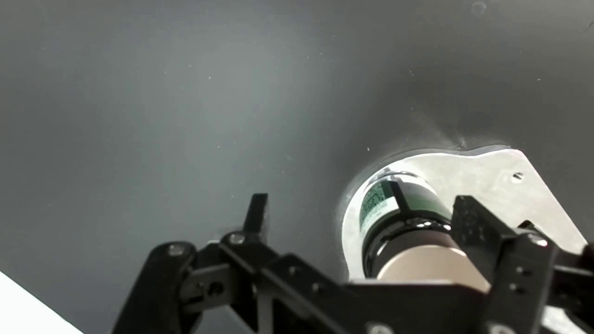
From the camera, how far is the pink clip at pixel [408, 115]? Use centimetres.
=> This image doesn't seem to have a pink clip in it.
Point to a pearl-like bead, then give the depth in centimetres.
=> This photo doesn't show any pearl-like bead.
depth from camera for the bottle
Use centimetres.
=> The distance from the camera to the bottle is 21.1 centimeters.
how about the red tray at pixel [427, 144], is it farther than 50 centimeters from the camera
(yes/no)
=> I can't see the red tray here.
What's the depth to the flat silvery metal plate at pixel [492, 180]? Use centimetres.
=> The flat silvery metal plate at pixel [492, 180] sits 26.3 centimeters from the camera.
